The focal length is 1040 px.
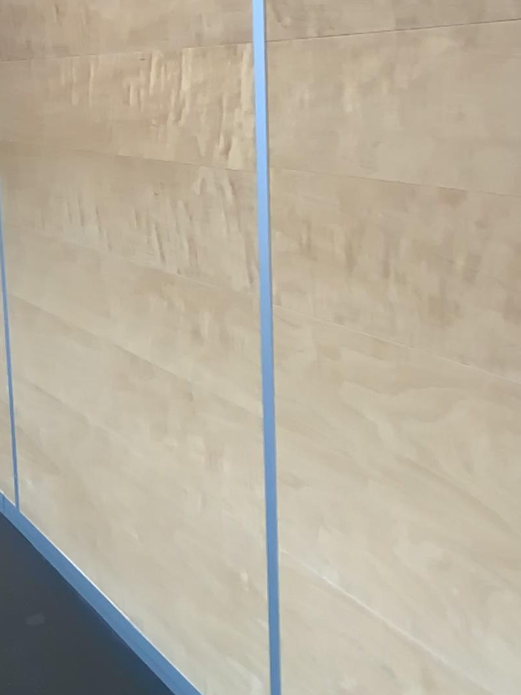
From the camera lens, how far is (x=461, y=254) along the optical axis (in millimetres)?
1522

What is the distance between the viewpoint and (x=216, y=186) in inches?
83.5

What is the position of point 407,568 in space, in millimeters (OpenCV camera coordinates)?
(244, 364, 1763)

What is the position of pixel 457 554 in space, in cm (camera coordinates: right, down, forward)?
(30, 32, 164)

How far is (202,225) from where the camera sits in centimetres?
220

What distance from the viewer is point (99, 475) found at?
2.95m

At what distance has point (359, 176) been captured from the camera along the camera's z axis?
1.71 metres

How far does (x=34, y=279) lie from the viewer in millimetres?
3199

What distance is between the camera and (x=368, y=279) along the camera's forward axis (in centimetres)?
173

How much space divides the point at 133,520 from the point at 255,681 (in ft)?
2.08

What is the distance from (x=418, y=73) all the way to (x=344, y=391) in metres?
0.59

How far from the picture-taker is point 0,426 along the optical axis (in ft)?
12.1

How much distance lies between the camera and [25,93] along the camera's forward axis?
9.99 ft

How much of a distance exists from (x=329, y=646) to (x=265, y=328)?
614 millimetres

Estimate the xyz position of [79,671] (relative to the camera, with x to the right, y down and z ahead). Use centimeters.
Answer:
(-45, 81, 271)
